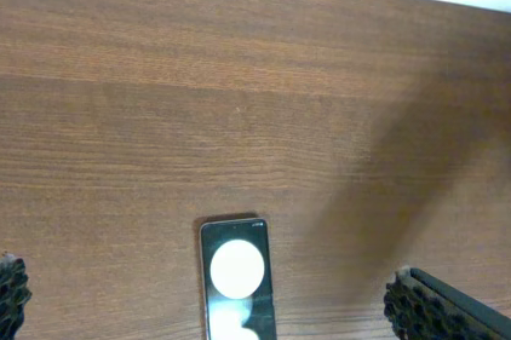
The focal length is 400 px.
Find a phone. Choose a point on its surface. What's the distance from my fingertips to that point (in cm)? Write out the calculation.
Where the fingertips would meet: pixel (212, 286), depth: about 9.5 cm
Phone: pixel (235, 238), depth: about 39.5 cm
Forward = object depth - fingertip depth = 39.5 - 9.5 = 30.0 cm
Right of the fingertips: about 2.0 cm
Down from the fingertips: about 5.9 cm
Straight-line distance = sqrt(forward^2 + right^2 + down^2) = sqrt(30.0^2 + 2.0^2 + 5.9^2) = 30.6 cm
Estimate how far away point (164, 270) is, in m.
0.376
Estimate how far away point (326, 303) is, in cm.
42.0
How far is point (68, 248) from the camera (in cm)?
35.4
